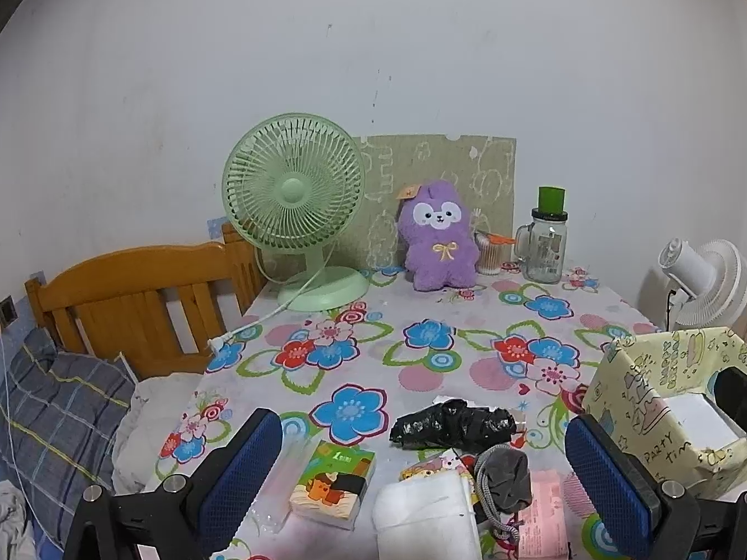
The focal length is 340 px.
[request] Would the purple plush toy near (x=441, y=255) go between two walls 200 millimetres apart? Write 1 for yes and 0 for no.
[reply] 1
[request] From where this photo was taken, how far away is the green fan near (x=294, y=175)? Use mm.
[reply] ~422 millimetres
